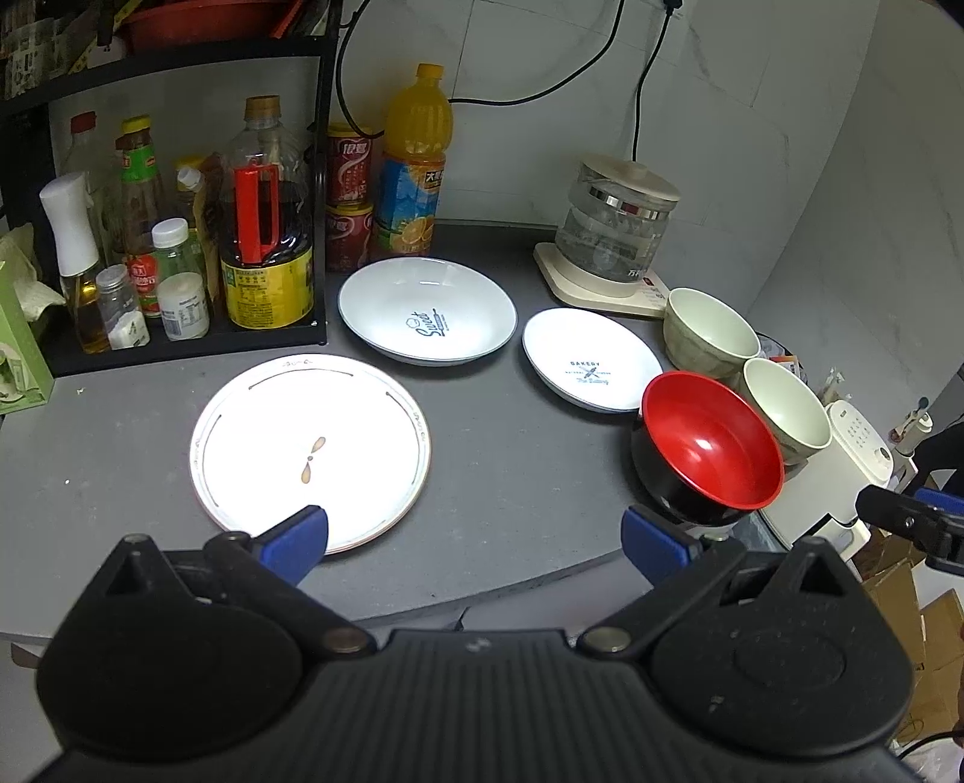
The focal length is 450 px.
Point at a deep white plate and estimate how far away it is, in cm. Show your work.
Pixel: (428, 311)
Edge pixels: (337, 297), (516, 327)
Span in the image = sqrt((516 - 337)^2 + (327 - 297)^2) = 181 px
True span: about 20.4 cm
Depth = focal length * true span / span in the image = 450 * 20.4 / 181 = 50.7 cm
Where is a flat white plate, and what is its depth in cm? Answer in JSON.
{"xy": [310, 443], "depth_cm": 37.0}
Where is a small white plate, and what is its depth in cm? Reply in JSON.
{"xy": [593, 359], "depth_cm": 53.6}
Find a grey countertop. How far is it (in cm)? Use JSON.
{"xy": [518, 470], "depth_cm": 40.9}
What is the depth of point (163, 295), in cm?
37.8
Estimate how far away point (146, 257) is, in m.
0.362
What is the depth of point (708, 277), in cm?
95.5
